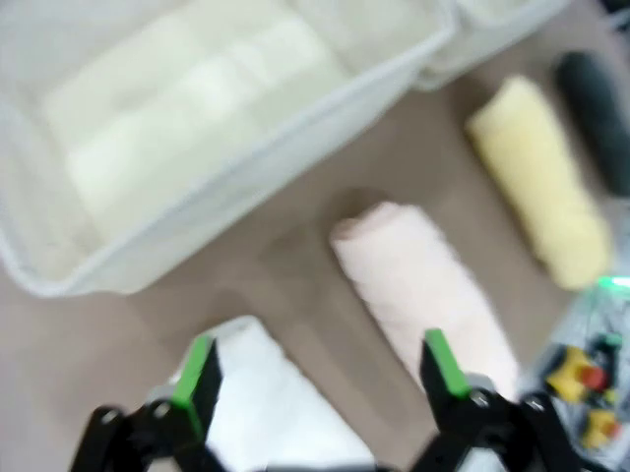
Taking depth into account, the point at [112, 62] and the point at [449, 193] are 13.4 inches apart.
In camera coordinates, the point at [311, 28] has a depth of 11.8 inches.
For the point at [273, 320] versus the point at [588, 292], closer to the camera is the point at [273, 320].
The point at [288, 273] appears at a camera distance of 11.3 inches.
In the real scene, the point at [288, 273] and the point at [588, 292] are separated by 24.5 inches, point to point.
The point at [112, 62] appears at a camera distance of 10.3 inches.
